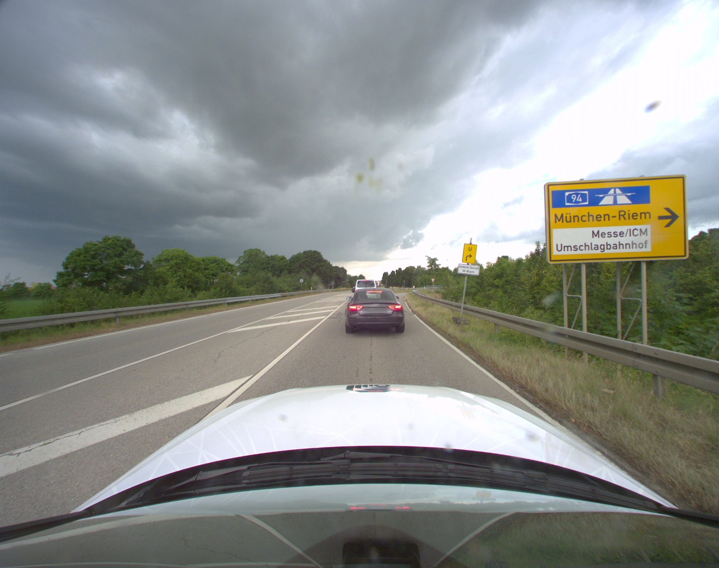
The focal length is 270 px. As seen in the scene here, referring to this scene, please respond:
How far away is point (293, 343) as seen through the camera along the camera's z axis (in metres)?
6.86

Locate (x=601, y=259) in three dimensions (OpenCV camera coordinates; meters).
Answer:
(4.41, -0.42, 5.01)

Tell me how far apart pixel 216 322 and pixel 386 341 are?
810 centimetres

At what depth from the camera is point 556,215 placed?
5.04m

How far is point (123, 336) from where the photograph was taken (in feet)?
27.7

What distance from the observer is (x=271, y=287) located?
3194 centimetres

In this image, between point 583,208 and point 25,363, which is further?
point 25,363

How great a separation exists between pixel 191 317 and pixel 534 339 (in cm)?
1461

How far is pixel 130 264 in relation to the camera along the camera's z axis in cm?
3471

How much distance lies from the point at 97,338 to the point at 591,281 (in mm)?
14020

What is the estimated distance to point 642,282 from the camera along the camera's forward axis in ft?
42.5

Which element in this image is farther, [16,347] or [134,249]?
[134,249]

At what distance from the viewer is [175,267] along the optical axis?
45.8m

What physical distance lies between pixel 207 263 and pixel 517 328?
213 feet

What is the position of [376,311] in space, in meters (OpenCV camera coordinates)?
(0.35, 0.81, 7.65)

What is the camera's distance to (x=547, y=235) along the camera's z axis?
5.05 metres

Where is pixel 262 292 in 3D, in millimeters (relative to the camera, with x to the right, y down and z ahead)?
(-11151, 1117, 29346)

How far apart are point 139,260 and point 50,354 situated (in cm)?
3795

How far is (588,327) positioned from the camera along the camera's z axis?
20.6 ft

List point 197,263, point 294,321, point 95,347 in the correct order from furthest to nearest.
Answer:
point 197,263, point 294,321, point 95,347

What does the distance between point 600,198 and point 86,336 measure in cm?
1391

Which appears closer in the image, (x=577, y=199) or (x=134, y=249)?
(x=577, y=199)

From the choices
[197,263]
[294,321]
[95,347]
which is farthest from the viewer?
[197,263]
